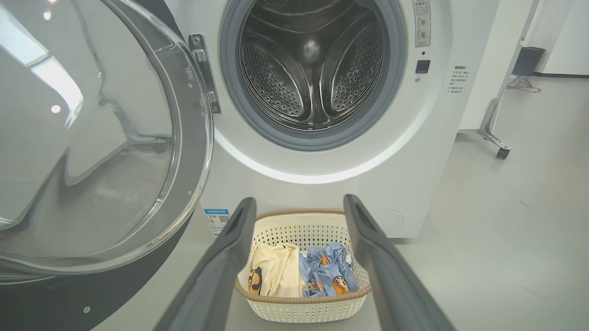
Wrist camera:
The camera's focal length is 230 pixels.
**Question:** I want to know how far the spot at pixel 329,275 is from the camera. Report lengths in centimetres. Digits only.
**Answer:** 48.9

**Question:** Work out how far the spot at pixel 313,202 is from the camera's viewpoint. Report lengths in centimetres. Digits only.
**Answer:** 56.6

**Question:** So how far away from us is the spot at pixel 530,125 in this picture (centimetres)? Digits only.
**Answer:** 130.0

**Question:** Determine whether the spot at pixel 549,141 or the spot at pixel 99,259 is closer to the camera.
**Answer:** spot at pixel 99,259

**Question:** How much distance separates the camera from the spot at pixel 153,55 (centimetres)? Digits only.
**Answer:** 25.3

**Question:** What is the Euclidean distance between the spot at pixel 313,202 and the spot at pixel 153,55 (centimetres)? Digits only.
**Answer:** 42.7

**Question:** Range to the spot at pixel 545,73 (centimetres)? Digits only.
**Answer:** 234.4

